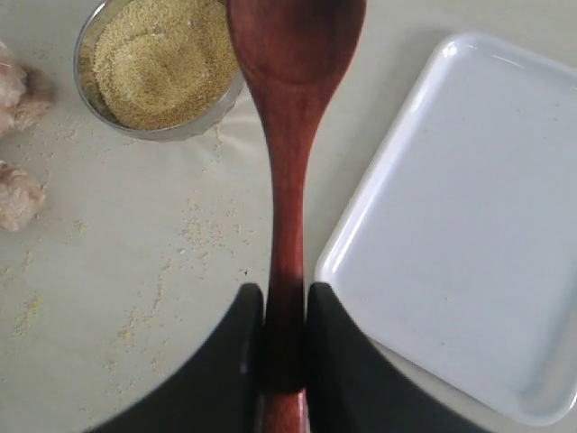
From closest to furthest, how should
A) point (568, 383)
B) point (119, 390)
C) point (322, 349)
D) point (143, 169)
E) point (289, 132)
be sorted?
point (322, 349), point (289, 132), point (568, 383), point (119, 390), point (143, 169)

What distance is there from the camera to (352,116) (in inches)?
15.09

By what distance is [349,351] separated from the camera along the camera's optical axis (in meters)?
0.083

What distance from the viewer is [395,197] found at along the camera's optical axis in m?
0.360

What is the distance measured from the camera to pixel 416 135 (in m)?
0.370

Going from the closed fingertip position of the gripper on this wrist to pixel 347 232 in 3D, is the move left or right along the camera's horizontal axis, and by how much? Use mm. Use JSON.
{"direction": "right", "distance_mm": 49}

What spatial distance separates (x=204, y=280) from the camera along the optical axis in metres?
0.365

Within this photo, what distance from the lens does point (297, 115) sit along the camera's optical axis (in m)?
0.110

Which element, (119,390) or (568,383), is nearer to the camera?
(568,383)

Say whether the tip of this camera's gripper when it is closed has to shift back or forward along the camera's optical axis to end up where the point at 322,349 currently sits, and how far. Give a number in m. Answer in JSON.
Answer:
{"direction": "back", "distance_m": 0.033}

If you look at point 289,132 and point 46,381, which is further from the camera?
point 46,381

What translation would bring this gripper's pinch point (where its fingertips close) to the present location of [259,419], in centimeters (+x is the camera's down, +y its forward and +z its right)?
(1.7, -2.2, -0.5)

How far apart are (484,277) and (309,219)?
0.139m

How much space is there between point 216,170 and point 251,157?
0.032m

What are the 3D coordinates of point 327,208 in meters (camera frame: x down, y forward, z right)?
(0.010, 0.366, 0.034)

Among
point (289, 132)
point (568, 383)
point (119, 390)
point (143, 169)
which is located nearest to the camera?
point (289, 132)

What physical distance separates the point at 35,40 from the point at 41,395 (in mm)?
330

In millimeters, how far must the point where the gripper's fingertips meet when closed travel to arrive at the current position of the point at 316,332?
28

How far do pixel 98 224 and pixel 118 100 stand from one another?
109mm

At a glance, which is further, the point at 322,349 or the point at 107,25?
the point at 107,25

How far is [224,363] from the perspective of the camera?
0.257 feet

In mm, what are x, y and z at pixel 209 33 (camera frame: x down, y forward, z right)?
(-135, 370, -63)

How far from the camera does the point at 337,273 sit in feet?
1.144

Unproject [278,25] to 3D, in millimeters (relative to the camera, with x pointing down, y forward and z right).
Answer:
(-43, 112, -2)

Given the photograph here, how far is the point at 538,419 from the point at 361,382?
1.012ft

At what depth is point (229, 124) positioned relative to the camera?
1.306 feet

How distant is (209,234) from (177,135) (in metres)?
0.088
